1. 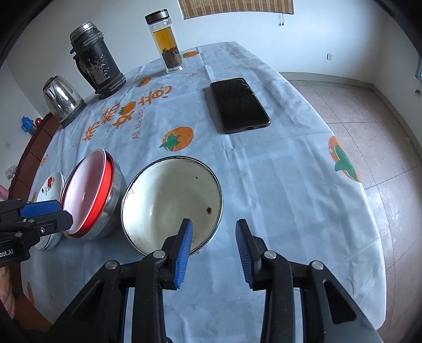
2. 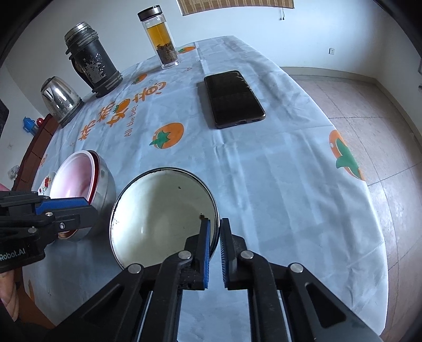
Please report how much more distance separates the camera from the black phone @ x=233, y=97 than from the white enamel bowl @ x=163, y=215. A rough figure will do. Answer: 8cm.
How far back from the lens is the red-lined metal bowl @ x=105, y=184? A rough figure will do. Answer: 16cm.
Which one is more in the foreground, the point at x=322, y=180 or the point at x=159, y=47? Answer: The point at x=322, y=180.
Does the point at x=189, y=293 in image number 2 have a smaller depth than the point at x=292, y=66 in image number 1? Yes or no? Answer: Yes.
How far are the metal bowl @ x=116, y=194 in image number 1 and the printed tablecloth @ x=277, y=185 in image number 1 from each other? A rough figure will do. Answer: 19cm.
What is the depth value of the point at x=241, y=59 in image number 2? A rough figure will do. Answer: 32cm.
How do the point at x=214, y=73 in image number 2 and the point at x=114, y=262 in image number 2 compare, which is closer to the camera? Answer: The point at x=114, y=262 in image number 2.
